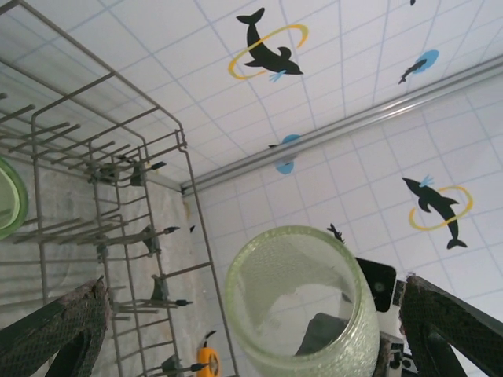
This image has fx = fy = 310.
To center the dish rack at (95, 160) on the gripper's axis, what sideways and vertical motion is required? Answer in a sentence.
To line the gripper up with the dish rack at (95, 160) in its own frame, it should move 23.4 cm left and 9.8 cm down.
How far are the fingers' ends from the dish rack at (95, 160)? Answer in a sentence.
The straight-line distance between the gripper tips and the dish rack at (95, 160) is 43.6 cm.
